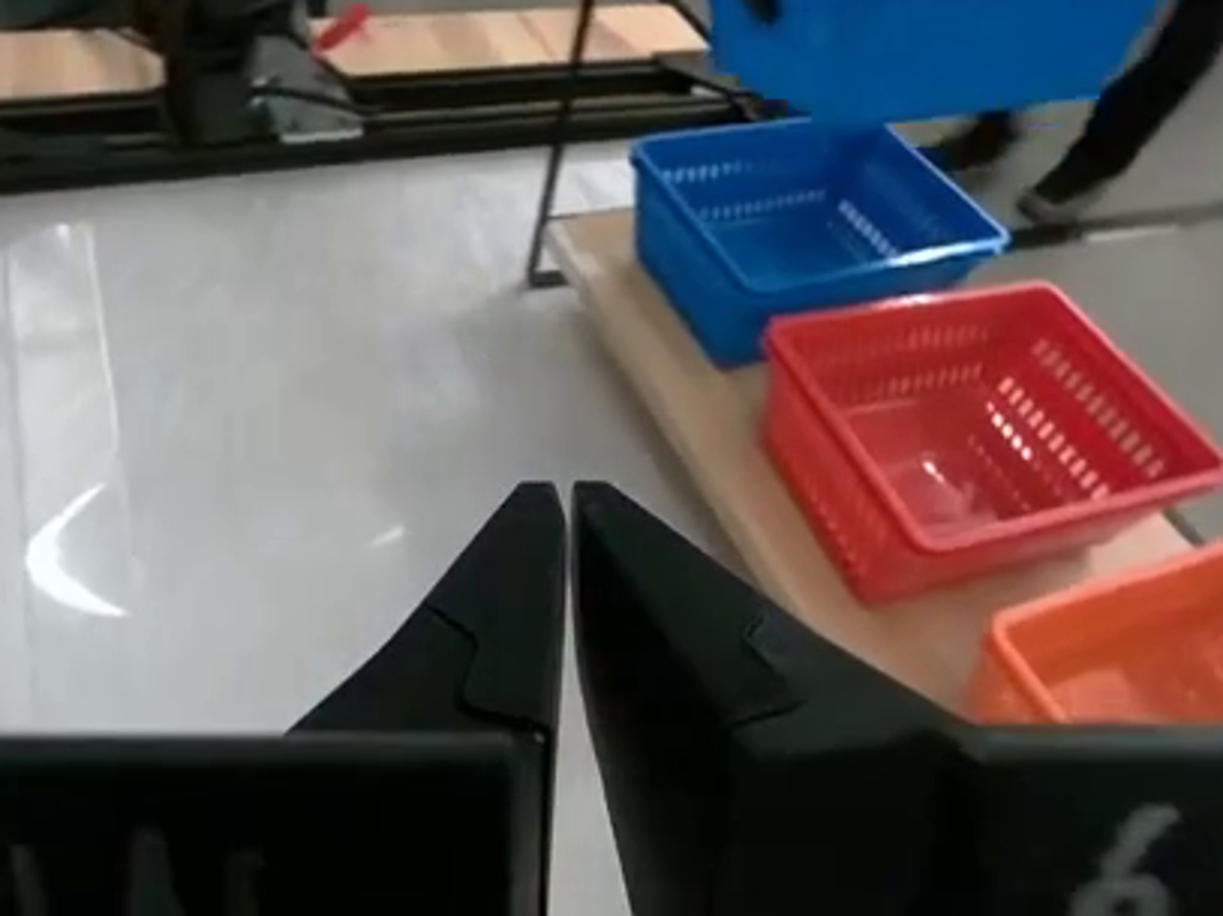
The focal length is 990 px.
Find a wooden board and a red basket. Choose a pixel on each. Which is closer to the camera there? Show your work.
Wooden board: pixel (914, 635), depth ≈ 37.7 cm
Red basket: pixel (975, 439), depth ≈ 46.3 cm
Compare the depths: 37.7 < 46.3
Closer: wooden board
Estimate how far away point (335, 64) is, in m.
0.675
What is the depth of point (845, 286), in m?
0.421
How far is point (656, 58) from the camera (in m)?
0.733
